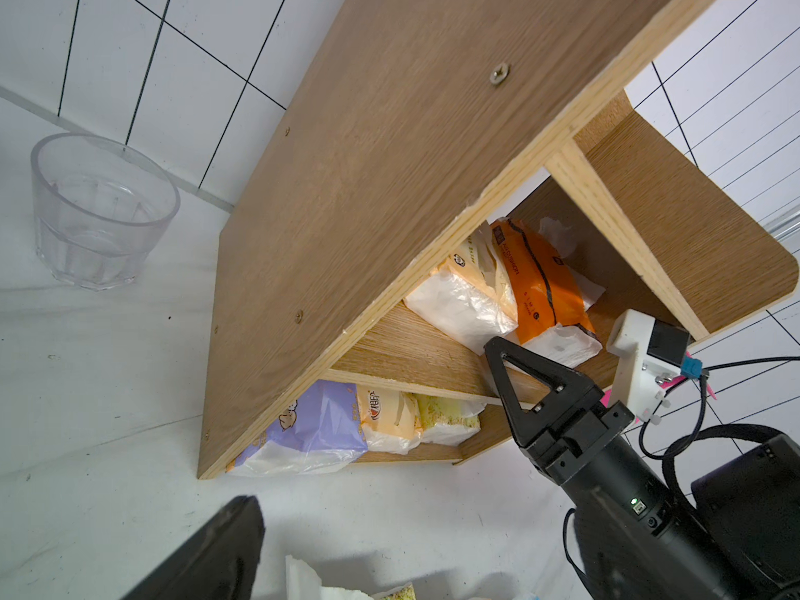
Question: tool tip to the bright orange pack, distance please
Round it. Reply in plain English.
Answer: Approximately 29 centimetres.

